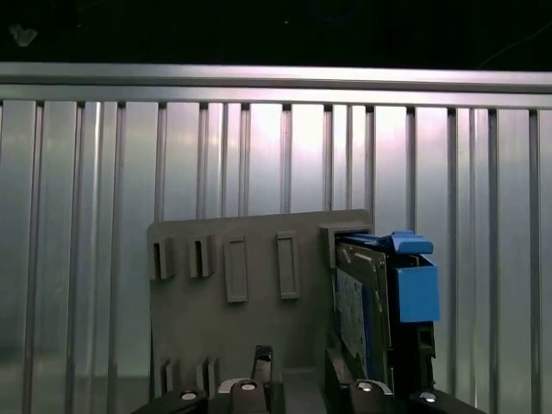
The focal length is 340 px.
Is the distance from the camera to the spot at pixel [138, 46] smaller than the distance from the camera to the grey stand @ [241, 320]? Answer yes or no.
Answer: no
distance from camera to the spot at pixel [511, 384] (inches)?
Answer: 12.6 in
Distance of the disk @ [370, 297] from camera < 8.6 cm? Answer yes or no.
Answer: no
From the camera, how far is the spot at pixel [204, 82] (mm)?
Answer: 325 mm
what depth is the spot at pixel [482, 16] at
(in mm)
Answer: 1121 mm
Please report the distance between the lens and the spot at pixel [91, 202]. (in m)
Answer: 0.319 m
